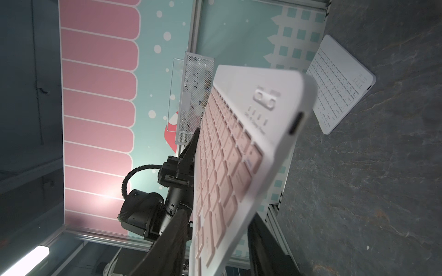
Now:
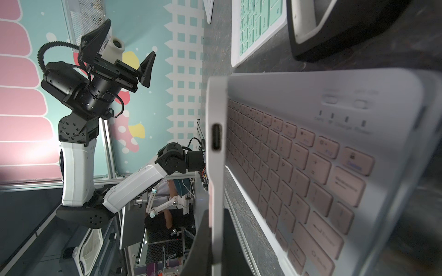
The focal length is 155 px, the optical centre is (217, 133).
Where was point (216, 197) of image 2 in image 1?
moved
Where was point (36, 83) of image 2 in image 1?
[129, 149]
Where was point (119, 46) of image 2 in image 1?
hidden
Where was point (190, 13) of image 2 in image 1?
hidden
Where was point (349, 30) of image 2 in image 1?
moved
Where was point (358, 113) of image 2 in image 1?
moved
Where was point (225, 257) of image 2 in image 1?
on the gripper
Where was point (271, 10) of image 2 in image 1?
out of view
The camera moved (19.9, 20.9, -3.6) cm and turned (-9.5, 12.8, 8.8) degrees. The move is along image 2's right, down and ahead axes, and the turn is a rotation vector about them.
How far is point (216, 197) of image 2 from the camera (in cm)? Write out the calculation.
In image 1: it moved, so can't triangulate
Depth ≈ 6.2 cm
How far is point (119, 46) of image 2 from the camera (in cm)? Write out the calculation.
In image 1: hidden, so can't triangulate
Depth ≈ 41.8 cm
